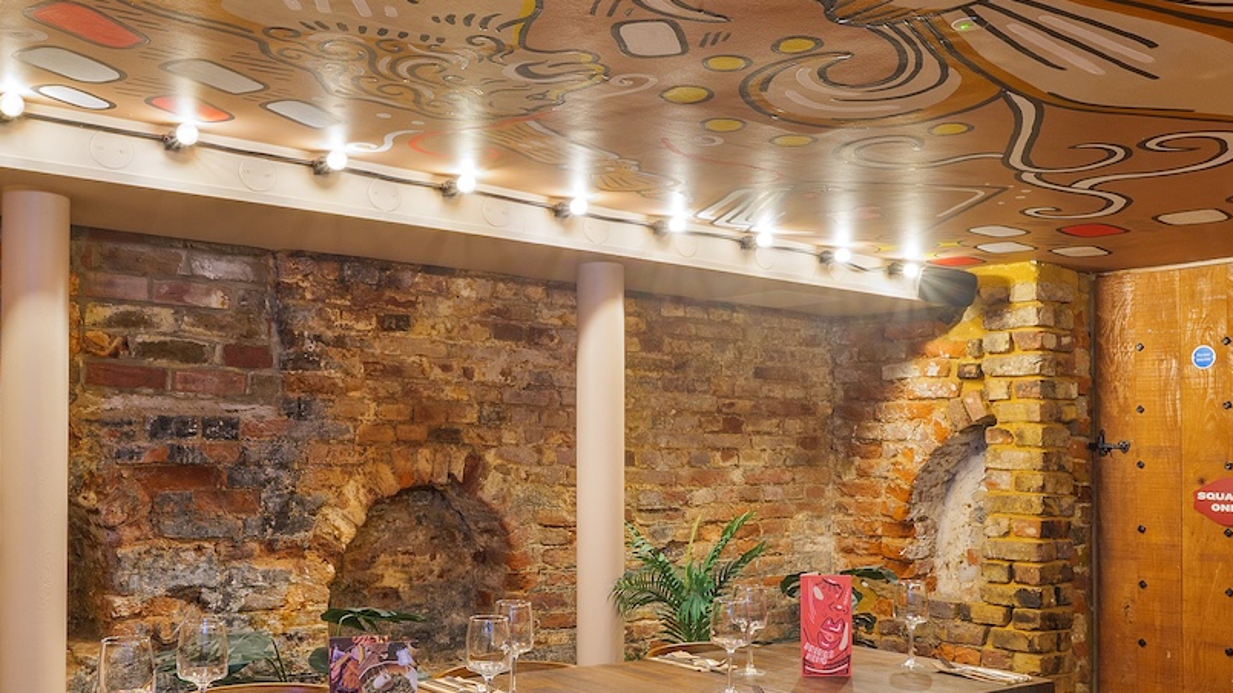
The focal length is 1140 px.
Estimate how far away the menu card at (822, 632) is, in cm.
252.0
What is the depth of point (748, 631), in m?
2.501
